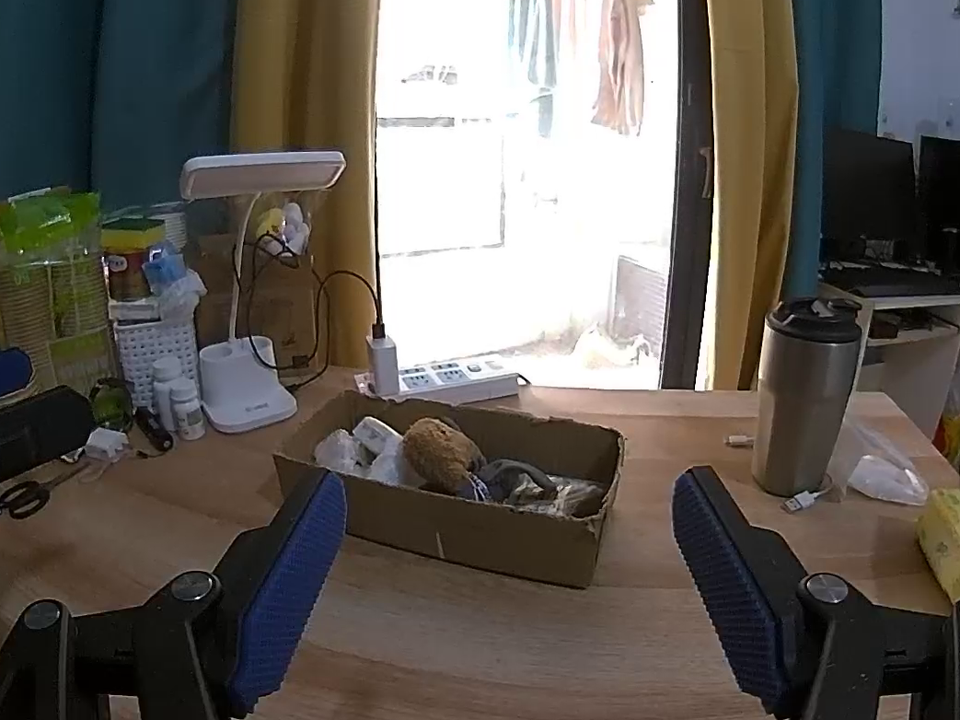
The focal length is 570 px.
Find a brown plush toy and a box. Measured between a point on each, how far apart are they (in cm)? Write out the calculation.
Brown plush toy: pixel (442, 457), depth ≈ 38.9 cm
Box: pixel (503, 540), depth ≈ 36.0 cm
Gap in the image plane ≈ 6.7 cm
Depth gap = 38.9 − 36.0 = 2.9 cm
Total distance = √(gap in the image plane² + depth gap²) = √(6.7² + 2.9²) = 7.3 cm
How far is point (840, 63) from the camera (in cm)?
133.1
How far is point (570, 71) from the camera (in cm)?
167.7
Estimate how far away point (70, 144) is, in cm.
61.5
